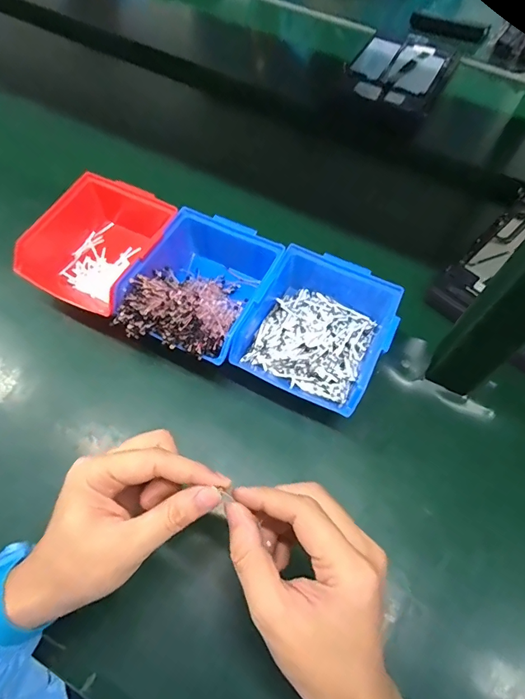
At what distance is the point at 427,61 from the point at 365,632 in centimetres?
83.1

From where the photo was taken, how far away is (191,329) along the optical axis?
386mm

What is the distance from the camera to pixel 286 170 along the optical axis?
2.614 feet

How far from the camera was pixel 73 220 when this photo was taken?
0.454 meters

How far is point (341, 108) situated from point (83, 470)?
0.745m

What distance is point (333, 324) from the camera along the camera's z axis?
1.400ft

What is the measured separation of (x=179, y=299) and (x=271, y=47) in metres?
0.953

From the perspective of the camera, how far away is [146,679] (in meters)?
0.303

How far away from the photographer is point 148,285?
39.7 cm

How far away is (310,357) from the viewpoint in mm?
405

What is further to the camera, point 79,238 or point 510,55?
point 510,55

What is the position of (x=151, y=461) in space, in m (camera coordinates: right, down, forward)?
(-0.067, 0.068, 0.252)

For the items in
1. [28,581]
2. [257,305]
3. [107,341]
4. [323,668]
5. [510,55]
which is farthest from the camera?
[510,55]

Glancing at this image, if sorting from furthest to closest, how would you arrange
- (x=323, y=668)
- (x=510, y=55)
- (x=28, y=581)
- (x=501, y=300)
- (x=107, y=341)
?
(x=510, y=55) → (x=107, y=341) → (x=501, y=300) → (x=28, y=581) → (x=323, y=668)

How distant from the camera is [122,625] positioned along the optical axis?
0.319m

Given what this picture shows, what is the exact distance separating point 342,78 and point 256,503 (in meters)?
0.749

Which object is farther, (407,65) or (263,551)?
(407,65)

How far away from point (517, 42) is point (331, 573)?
984 millimetres

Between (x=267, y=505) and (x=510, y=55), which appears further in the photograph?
(x=510, y=55)

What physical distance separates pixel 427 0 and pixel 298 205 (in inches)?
22.23

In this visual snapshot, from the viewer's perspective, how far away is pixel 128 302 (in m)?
0.385

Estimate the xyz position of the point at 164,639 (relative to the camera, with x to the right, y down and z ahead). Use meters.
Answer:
(-0.074, 0.221, 0.316)

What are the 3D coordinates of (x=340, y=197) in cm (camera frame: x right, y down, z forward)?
(14.7, -28.7, 78.1)
